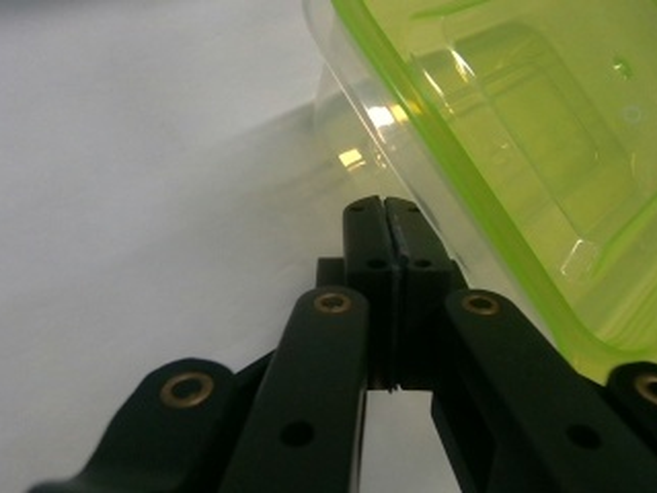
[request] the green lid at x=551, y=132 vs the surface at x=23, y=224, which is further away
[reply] green lid at x=551, y=132
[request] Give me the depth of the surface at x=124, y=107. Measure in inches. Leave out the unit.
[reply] 4.5
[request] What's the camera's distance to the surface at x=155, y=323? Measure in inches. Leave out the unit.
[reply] 4.0
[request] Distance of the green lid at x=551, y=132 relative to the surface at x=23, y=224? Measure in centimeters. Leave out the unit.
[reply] 18.3
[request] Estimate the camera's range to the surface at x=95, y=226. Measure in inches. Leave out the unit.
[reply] 4.1
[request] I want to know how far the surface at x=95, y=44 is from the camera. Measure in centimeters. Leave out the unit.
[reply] 11.7
